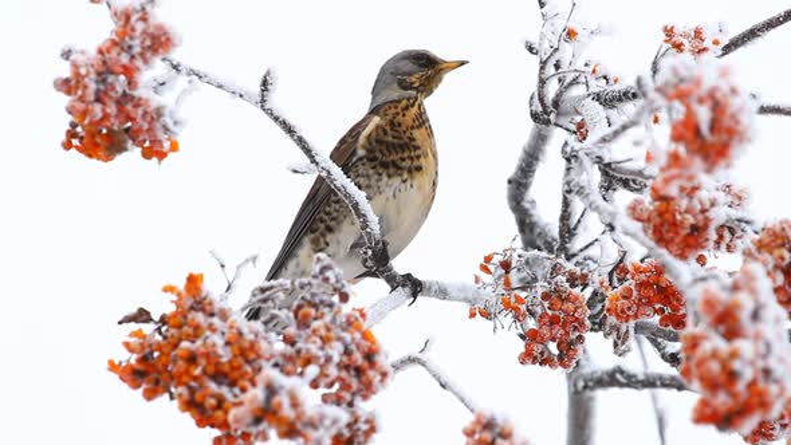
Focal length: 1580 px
I'm curious how wide the bird at (376, 170) is. (Unit: centimeters) Roughly is fine.
8 cm
What depth would a depth sensor at the camera report for the bird at (376, 170) in centimeters? Roughly is fine.
109 cm
Report the point-to-point distance between the bird at (376, 170) and the bare branch at (522, 193). (Unit: centimeters) Roughly is fine.
14 cm
